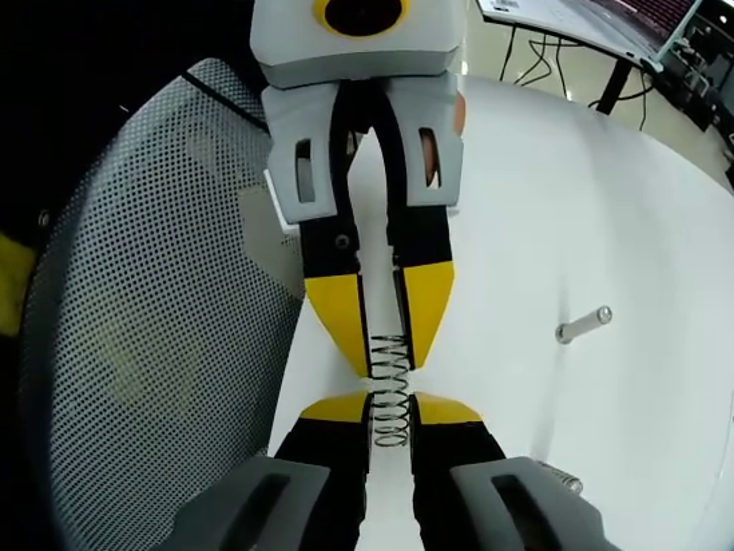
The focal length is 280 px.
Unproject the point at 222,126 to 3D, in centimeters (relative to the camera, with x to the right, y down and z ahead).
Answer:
(-10.3, -10.3, 16.0)

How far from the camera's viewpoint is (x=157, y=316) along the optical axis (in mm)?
142

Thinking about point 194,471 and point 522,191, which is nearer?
point 194,471

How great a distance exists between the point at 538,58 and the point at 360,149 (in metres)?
0.839

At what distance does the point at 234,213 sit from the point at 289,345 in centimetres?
12.4

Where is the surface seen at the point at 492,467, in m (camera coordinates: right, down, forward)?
(0.029, 0.047, 0.052)

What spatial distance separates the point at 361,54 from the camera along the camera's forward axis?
74 millimetres

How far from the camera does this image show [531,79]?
65.3 centimetres

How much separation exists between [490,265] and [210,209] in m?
0.215

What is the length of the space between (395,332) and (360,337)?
9.3cm

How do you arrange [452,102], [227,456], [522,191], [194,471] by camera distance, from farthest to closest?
[522,191] > [227,456] > [194,471] > [452,102]

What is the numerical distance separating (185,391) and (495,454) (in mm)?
191

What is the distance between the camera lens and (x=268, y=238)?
211 millimetres

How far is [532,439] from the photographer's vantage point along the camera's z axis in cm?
15.6

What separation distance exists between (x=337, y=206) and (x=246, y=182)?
119 mm

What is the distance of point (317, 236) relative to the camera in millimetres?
108

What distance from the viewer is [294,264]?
9.31 inches

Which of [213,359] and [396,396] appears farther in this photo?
[213,359]

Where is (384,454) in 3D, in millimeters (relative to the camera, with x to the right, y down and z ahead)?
(10, 124, 169)

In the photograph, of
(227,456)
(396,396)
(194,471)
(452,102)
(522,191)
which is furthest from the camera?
(522,191)

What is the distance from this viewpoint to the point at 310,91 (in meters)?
0.094

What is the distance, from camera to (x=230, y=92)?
6.14 inches
